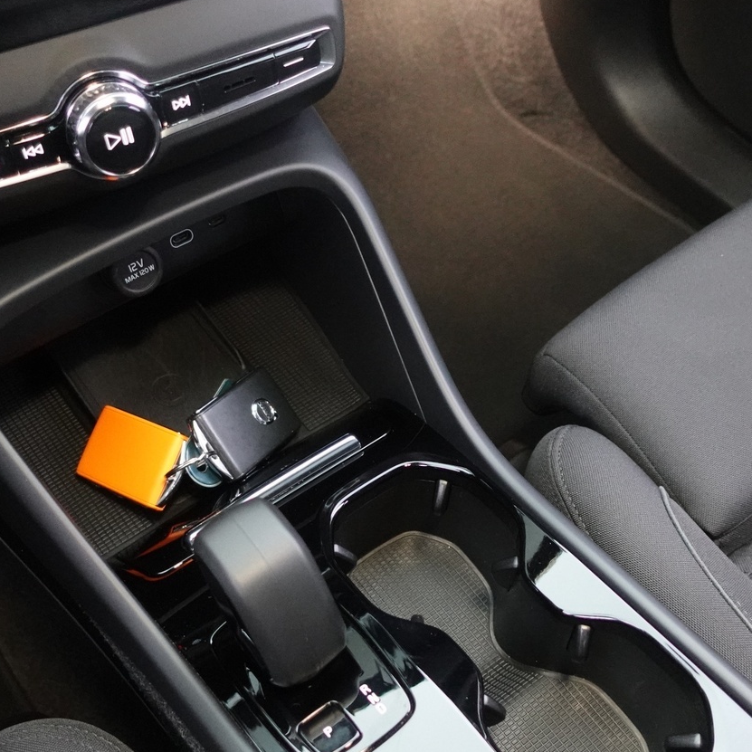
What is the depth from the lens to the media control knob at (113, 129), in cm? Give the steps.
Edges: (114, 79), (114, 179)
Real size across the view ≈ 4.3 cm
Size in pixels = 179 - 79 = 100 px
Focal length ≈ 980 px
Distance from the camera = focal length · real size / size in pixels = 980 · 4.3 / 100 = 42.1 cm
